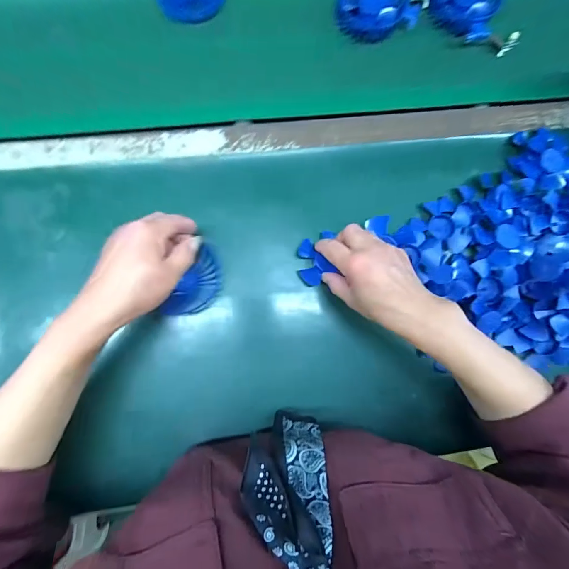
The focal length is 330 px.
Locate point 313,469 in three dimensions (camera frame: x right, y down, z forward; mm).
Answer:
(23, 150, 268)

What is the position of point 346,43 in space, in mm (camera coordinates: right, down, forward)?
(88, -350, 489)

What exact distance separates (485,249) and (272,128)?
313 mm

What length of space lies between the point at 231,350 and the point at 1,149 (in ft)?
1.198

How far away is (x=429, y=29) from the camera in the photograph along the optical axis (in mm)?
476

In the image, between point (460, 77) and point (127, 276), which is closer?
point (127, 276)

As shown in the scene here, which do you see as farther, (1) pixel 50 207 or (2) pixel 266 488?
(1) pixel 50 207

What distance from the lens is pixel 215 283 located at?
0.418 meters

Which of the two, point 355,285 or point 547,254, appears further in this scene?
point 547,254

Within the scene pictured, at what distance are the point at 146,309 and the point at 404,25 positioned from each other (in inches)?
19.00

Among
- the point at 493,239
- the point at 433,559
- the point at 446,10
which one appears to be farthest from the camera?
the point at 446,10

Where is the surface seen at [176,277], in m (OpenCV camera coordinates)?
(-0.101, -0.006, 0.301)

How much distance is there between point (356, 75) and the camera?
520mm

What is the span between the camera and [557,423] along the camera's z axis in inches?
12.02

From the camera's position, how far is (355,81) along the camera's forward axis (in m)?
0.526

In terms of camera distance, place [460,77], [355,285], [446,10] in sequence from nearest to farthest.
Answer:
[355,285] → [446,10] → [460,77]

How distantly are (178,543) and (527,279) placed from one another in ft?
1.550

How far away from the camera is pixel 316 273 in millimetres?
406

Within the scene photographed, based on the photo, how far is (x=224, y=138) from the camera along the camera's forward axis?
1.357ft

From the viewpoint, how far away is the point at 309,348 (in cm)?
46.6

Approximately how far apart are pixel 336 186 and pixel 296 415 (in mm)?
289

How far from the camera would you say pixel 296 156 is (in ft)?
1.376

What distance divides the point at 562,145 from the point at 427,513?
1.594 ft
